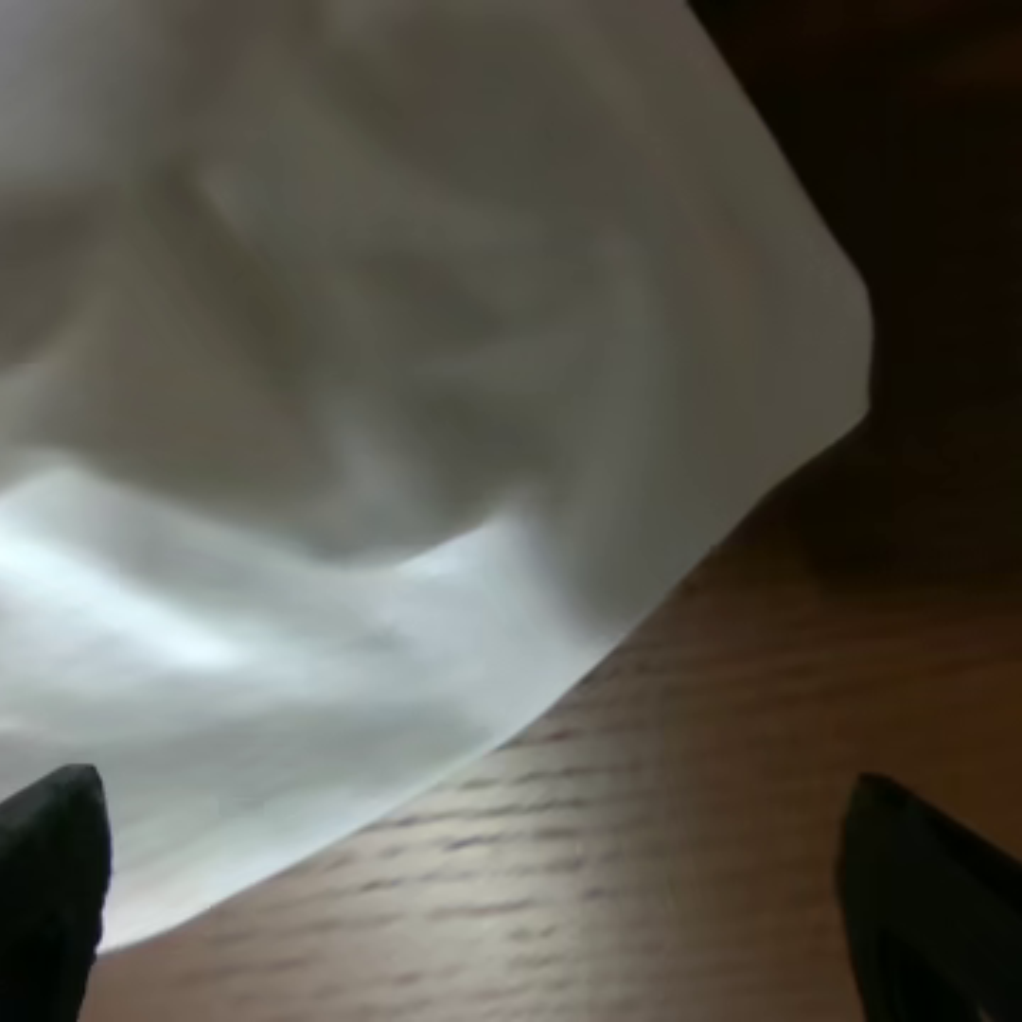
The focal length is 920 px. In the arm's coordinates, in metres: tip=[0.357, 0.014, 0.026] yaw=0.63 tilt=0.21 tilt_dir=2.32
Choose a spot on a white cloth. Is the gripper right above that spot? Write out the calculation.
White cloth: pixel (208, 356)
Where the gripper would land: (479, 723)
Offset right in the image ≈ -0.033 m
Offset up in the image ≈ 0.049 m
Image right, in the arm's axes = (cos(yaw), sin(yaw)) = (cos(0.63), sin(0.63)) = (0.808, 0.589)
Image up, in the arm's axes = (-sin(yaw), cos(yaw)) = (-0.589, 0.808)
Move = offset right · image right + offset up · image up = -0.033 · (0.808, 0.589) + 0.049 · (-0.589, 0.808) = (-0.056, 0.020) m
Target = tip + move = (0.357, 0.014) + (-0.056, 0.020) = (0.301, 0.034) m
Distance to move = √((-0.056)² + 0.020²) = 0.059 m
Lined up (within 0.02 m)? 0.059 ≥ 0.02, so no
